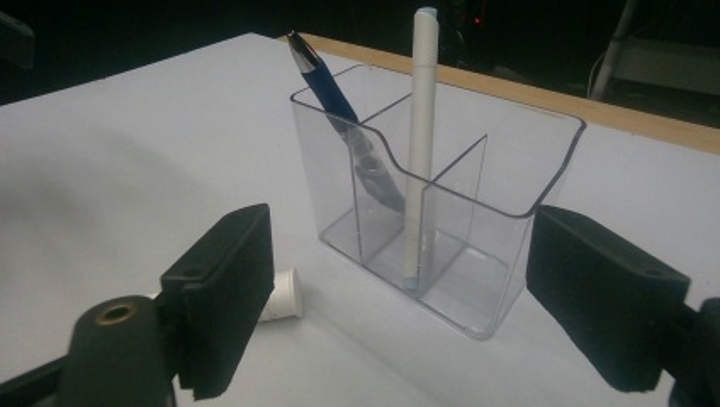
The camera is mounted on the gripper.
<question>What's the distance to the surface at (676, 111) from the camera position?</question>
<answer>55.1 inches.</answer>
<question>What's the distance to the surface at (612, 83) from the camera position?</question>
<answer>58.4 inches.</answer>
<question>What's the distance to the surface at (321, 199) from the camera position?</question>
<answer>8.7 inches.</answer>
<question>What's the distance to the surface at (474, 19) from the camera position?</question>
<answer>75.3 inches.</answer>
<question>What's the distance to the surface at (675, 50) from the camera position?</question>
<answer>52.1 inches.</answer>
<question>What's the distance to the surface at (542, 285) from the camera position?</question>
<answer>3.5 inches.</answer>
